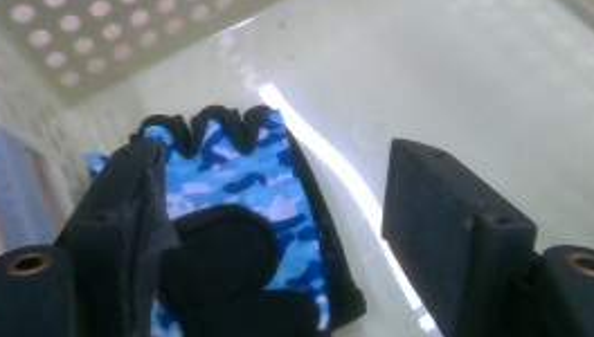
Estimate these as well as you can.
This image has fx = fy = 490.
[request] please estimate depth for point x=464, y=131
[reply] 24.4 centimetres
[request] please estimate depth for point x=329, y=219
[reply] 21.2 centimetres
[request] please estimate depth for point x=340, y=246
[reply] 20.7 centimetres
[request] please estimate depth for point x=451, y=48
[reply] 26.2 centimetres
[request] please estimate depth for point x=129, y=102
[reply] 25.1 centimetres
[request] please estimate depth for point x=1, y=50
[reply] 19.0 centimetres
